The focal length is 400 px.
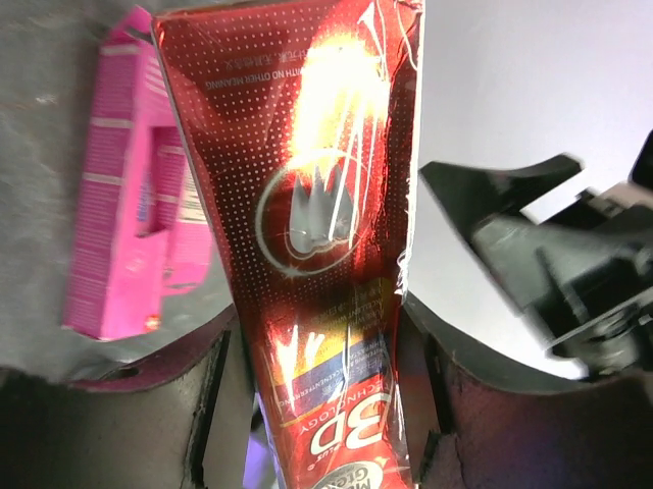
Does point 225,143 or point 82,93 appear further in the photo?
point 82,93

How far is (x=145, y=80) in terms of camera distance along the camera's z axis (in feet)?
0.680

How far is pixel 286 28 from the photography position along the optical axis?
76mm

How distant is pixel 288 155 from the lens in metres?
0.087

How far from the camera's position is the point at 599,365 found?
27.6 cm

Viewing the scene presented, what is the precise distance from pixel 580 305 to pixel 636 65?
52.7cm

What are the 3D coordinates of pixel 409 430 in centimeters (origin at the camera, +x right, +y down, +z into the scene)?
(2.0, 4.9, 10.5)

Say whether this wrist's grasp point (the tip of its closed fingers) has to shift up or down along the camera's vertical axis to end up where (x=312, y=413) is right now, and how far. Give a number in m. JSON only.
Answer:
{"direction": "down", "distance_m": 0.031}

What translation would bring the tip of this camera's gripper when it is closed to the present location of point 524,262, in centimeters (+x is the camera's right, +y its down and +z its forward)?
(10.2, -1.0, 5.7)

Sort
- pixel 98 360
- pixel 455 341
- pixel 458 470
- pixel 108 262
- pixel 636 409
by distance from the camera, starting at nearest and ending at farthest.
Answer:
1. pixel 636 409
2. pixel 458 470
3. pixel 455 341
4. pixel 108 262
5. pixel 98 360

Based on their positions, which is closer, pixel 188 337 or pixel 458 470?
pixel 458 470

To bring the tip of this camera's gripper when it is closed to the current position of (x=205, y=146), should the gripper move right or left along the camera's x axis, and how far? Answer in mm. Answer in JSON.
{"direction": "left", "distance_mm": 24}

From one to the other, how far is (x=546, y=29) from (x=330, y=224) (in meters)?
0.644

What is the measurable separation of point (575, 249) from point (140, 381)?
212mm

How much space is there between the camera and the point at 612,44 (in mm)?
553

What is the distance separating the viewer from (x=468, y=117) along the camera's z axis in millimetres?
652

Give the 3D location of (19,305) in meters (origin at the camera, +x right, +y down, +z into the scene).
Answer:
(-0.156, 0.030, 0.198)

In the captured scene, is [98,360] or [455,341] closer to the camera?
[455,341]

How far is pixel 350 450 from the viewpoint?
0.130 meters

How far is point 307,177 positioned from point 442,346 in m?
0.048

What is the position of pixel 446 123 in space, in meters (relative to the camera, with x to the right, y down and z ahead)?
(0.191, -0.205, 0.666)

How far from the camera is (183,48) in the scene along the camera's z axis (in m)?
0.072

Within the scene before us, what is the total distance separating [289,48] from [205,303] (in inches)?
11.45

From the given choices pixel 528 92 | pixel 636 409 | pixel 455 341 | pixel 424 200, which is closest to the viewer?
pixel 636 409

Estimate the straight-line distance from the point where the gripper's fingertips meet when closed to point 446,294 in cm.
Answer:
68.3

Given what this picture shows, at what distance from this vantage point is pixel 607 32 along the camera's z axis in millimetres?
550

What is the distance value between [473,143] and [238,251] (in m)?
0.651
